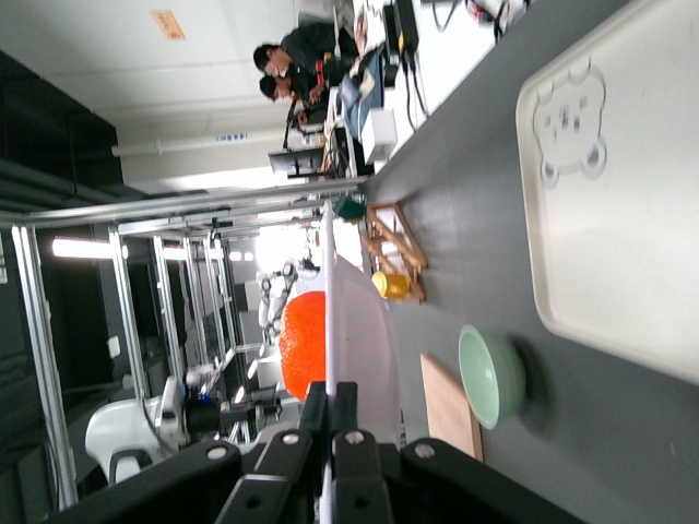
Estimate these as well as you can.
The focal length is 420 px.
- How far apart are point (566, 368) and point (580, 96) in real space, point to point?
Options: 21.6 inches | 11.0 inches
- 11.0 inches
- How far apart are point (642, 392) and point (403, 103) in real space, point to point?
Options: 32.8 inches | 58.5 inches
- 32.8 inches
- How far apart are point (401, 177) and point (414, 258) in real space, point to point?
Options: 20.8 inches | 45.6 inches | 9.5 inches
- 9.5 inches
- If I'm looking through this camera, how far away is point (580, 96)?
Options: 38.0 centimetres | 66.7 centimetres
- 38.0 centimetres
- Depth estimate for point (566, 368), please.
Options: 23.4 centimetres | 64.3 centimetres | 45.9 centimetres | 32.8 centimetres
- 45.9 centimetres
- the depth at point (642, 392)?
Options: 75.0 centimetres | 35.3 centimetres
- 35.3 centimetres
